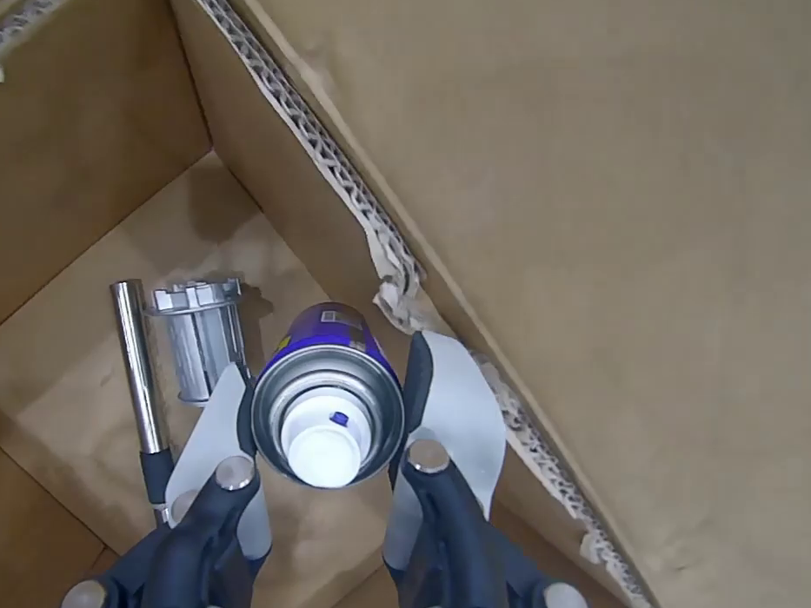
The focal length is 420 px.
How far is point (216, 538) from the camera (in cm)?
8.2
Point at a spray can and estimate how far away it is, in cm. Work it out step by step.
Location: (327, 399)
Edge pixels: (254, 440), (389, 363)
Size in the image = √((389 - 254)² + (440 - 363)²) = 155 px
Actual size ≈ 3.8 cm
Depth = focal length × actual size / size in the image = 420 × 3.8 / 155 = 10.3 cm
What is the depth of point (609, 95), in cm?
7.7
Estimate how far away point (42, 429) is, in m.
0.255
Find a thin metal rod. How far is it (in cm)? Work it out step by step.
Location: (126, 291)
Edge pixels: (124, 281), (153, 452)
Size in the image = √((153 - 124)² + (452 - 281)²) = 173 px
Actual size ≈ 10.3 cm
Depth = focal length × actual size / size in the image = 420 × 10.3 / 173 = 25.0 cm
